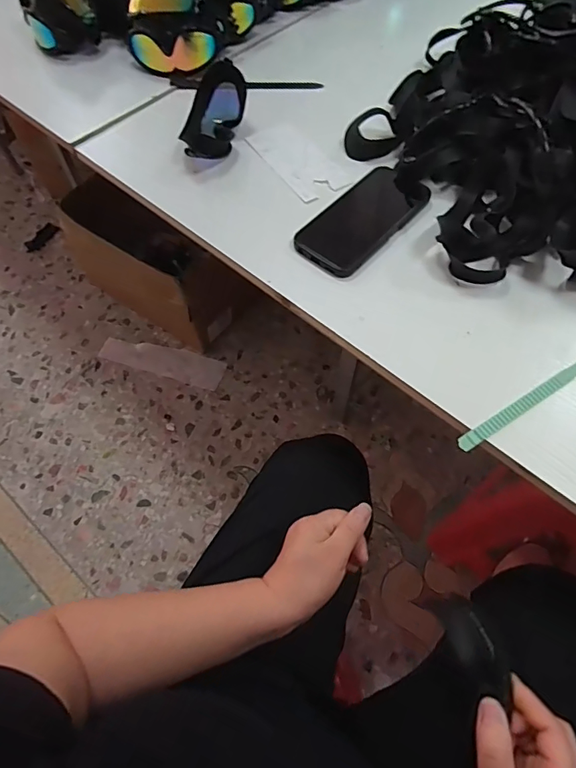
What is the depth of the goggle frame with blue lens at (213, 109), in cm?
57.2
